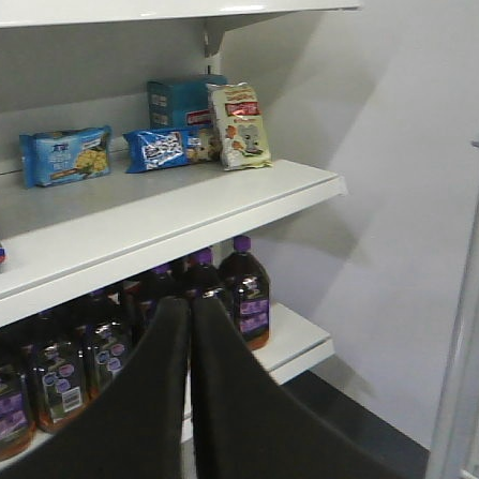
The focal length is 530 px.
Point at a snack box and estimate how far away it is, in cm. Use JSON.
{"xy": [177, 101], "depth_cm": 99.9}
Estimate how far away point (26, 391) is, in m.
0.736
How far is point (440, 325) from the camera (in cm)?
93.8
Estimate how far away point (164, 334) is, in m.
0.099
